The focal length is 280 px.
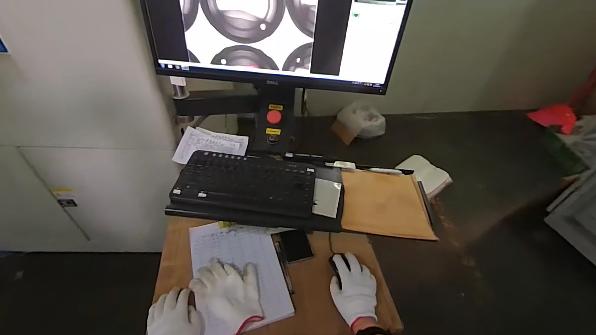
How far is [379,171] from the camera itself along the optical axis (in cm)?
74.5

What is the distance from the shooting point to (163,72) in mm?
662

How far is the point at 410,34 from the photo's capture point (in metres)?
2.520

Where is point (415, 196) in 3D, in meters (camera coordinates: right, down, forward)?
(0.294, 0.072, 0.695)

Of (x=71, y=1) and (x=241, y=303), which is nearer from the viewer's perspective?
(x=241, y=303)

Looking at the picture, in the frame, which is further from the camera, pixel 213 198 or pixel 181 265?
pixel 181 265

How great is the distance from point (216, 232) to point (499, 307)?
1.857m

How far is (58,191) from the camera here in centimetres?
101.3

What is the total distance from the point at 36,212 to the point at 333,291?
1.725m

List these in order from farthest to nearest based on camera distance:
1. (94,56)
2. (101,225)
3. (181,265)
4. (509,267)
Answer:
(509,267)
(101,225)
(94,56)
(181,265)

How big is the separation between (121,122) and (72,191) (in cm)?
31.5

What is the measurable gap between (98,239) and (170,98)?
0.755 m

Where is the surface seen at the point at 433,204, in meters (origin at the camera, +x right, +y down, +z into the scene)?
(0.825, 0.228, 1.697)

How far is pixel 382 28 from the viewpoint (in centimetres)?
59.3

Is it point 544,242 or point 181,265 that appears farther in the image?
point 544,242

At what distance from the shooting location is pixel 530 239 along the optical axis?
1558mm

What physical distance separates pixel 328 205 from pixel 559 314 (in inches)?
65.38

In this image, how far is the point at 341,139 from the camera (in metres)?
2.225

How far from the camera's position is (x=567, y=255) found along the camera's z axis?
139.4 cm

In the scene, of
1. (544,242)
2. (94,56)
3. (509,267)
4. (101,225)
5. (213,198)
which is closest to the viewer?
(213,198)

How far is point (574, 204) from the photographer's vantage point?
1312 mm

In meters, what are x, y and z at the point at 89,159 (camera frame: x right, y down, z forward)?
(-0.742, -0.027, 0.994)

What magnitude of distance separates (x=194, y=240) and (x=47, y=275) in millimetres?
1355
